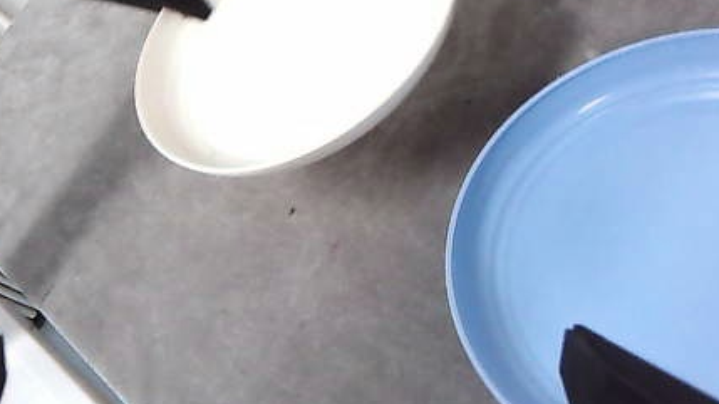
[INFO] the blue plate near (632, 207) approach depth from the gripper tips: 20.1 centimeters.
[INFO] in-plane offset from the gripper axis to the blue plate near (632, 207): Right by 15.3 centimeters, then down by 6.4 centimeters.
